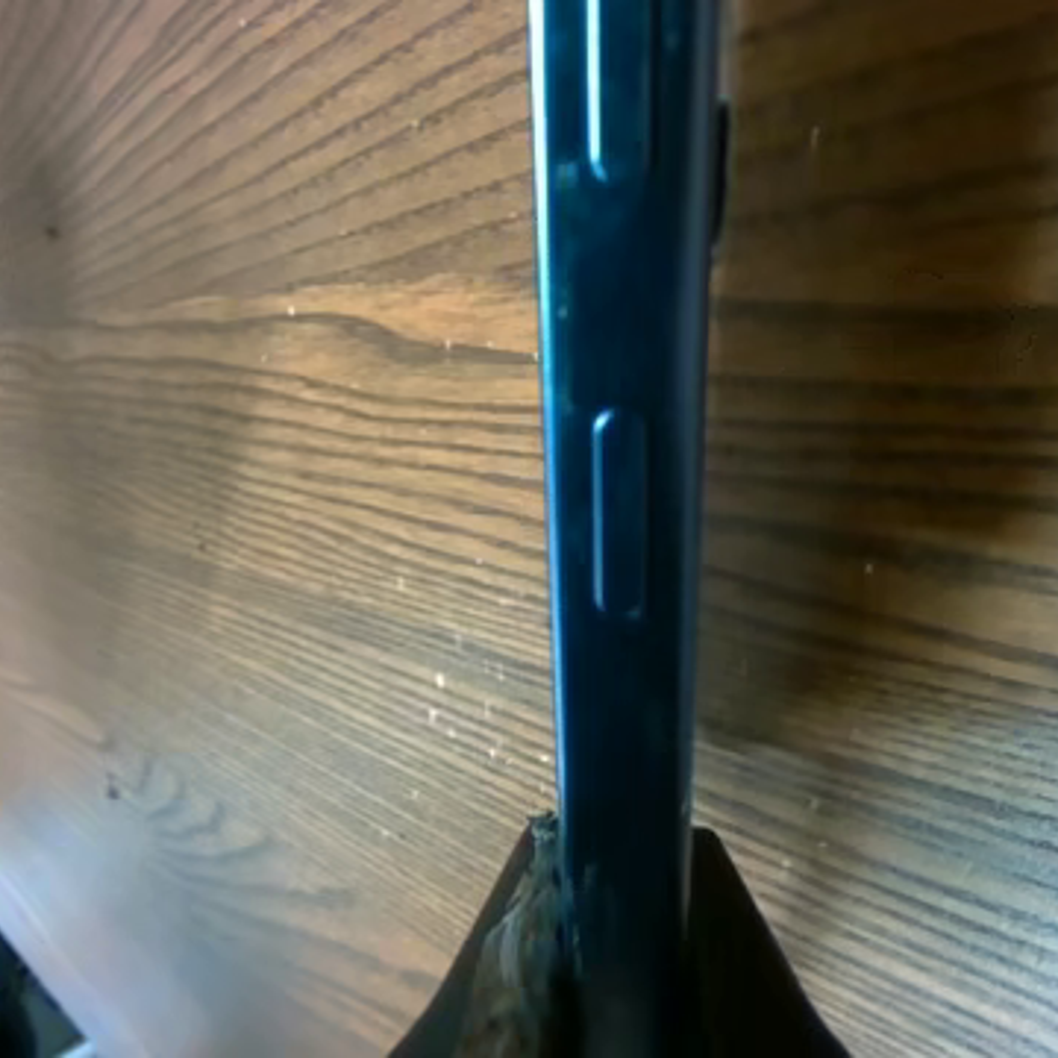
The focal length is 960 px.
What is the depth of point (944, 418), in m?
0.12
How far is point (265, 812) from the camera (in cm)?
29.9
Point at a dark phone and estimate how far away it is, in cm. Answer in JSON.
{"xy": [624, 54], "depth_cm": 5.6}
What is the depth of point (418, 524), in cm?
20.2
